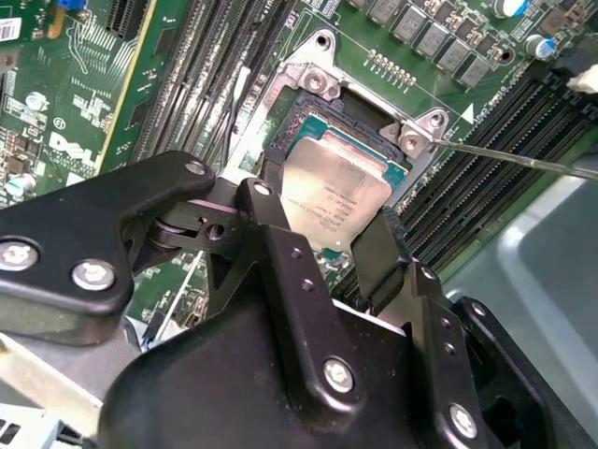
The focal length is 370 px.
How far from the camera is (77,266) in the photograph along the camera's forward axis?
6.1 cm

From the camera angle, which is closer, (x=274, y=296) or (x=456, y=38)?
(x=274, y=296)

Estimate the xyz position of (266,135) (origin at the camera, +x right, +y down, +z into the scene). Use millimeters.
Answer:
(-13, -37, 159)

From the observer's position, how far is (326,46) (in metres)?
0.140

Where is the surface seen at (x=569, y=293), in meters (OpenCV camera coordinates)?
(0.103, 0.027, 0.139)

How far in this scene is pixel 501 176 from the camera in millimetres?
158

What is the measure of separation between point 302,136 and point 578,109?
0.341 feet

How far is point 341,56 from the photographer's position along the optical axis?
0.141 m

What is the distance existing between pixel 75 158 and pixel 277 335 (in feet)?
0.496

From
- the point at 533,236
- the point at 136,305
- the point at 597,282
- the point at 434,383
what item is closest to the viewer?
the point at 434,383

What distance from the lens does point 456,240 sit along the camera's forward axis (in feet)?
0.592

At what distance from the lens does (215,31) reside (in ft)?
0.451

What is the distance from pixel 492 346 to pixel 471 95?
97mm

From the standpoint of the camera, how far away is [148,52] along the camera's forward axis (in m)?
0.121

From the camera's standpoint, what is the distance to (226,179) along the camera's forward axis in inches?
4.68

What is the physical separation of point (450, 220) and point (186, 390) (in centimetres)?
15.2

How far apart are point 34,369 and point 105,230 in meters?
0.025

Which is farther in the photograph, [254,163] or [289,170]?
[254,163]

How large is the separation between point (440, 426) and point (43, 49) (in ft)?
0.603

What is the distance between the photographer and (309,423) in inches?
2.30

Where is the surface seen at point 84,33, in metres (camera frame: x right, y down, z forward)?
(-0.083, -0.074, 0.143)

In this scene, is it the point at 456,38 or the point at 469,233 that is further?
the point at 469,233

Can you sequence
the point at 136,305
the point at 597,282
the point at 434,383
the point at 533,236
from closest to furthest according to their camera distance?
the point at 434,383 → the point at 597,282 → the point at 533,236 → the point at 136,305
